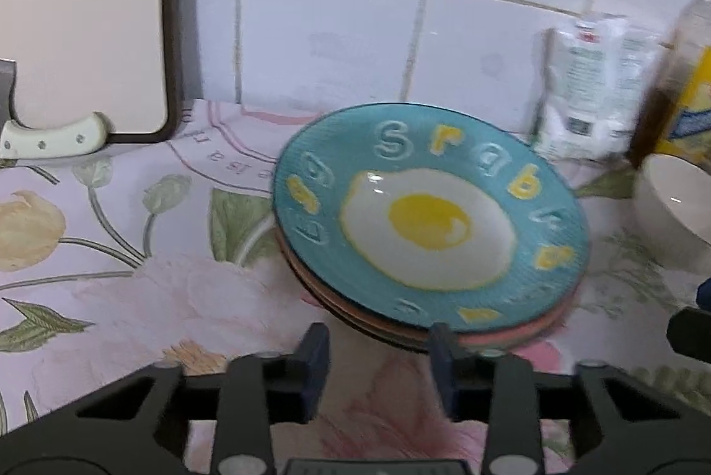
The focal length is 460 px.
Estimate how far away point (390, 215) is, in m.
0.296
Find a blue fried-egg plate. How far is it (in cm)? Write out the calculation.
Pixel: (429, 216)
Edges: (275, 170), (585, 265)
Size in pixels = sqrt((585 - 275)^2 + (265 - 170)^2) = 324 px
Actual size ≈ 19.2 cm
Depth = focal length * actual size / size in pixels = 460 * 19.2 / 324 = 27.3 cm
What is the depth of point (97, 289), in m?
0.250
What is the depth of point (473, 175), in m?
0.338
